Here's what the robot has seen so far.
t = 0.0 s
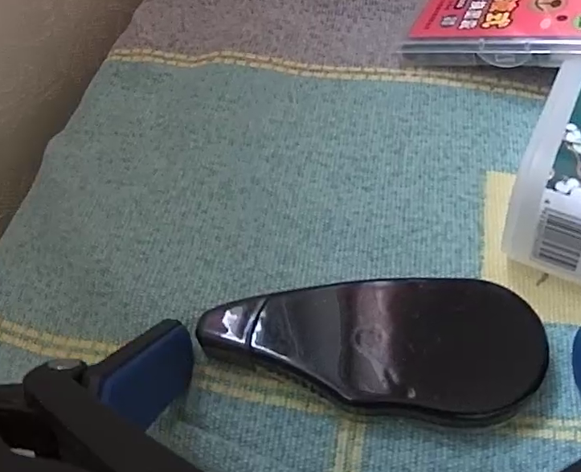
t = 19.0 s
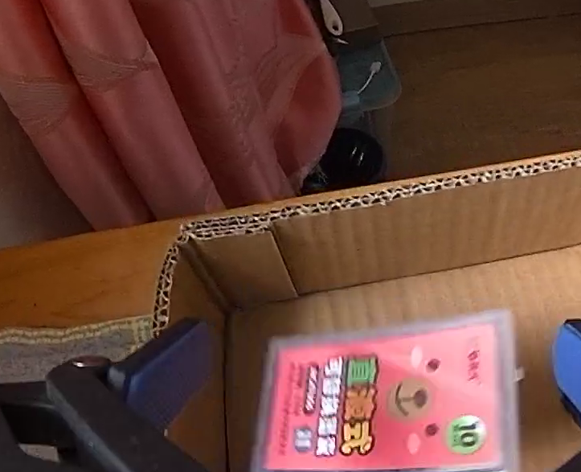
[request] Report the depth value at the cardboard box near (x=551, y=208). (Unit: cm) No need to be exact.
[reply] 22
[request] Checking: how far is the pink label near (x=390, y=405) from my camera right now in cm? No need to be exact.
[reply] 21
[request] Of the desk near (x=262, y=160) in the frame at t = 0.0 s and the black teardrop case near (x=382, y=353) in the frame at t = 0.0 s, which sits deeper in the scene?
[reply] desk
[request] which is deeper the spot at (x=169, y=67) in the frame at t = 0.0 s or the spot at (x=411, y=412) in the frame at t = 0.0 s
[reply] spot at (x=169, y=67) in the frame at t = 0.0 s
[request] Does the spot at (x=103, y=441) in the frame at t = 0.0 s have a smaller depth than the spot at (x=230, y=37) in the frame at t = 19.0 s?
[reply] yes
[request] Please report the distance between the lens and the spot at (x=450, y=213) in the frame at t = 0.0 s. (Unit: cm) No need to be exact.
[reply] 18
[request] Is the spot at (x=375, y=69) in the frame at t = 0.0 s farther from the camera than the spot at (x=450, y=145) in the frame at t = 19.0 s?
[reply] no
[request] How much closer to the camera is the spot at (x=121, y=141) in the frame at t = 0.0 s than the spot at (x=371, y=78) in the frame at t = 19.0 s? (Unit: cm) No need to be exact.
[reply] 69
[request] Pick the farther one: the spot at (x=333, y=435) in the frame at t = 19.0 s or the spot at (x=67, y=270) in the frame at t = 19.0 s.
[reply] spot at (x=67, y=270) in the frame at t = 19.0 s
